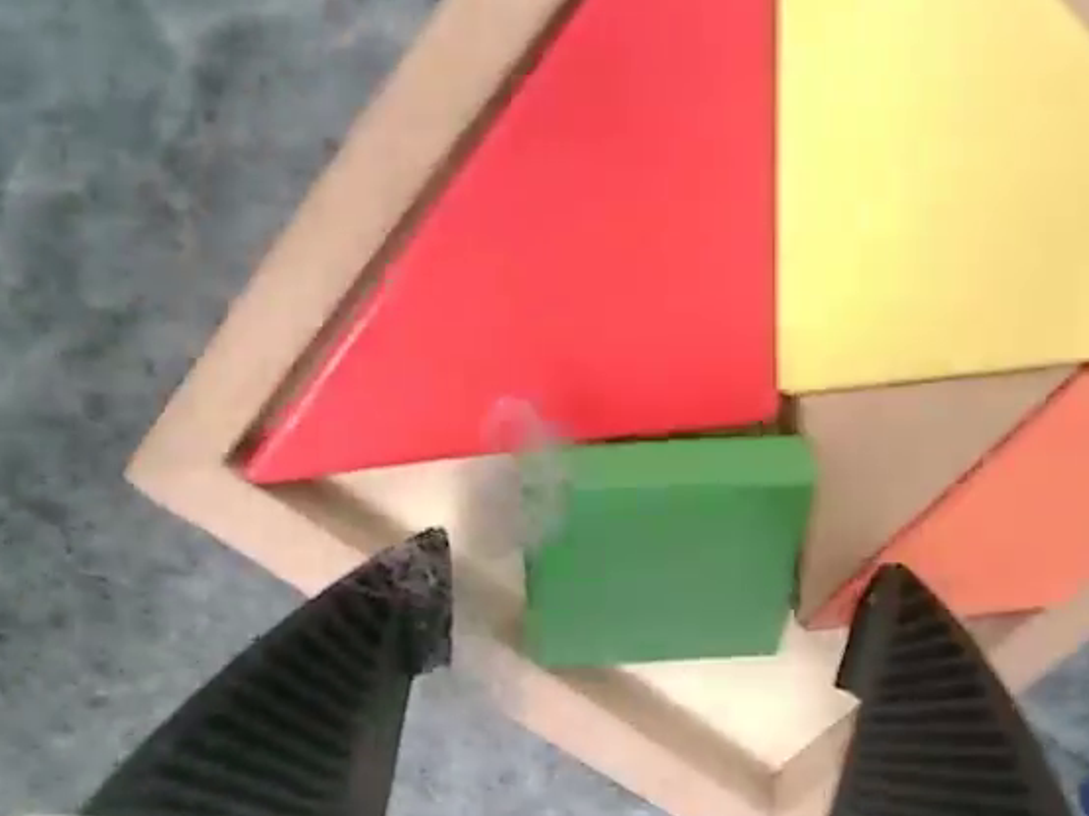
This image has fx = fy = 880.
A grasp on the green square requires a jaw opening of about 34 millimetres.
